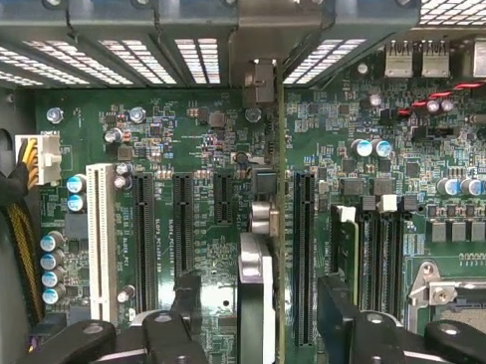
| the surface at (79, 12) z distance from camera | 8.8 centimeters |
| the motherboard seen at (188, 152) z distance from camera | 20.0 centimeters |
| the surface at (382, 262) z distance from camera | 20.7 centimeters |
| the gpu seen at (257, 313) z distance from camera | 13.5 centimeters |
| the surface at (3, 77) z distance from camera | 15.6 centimeters |
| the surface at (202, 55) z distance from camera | 12.4 centimeters |
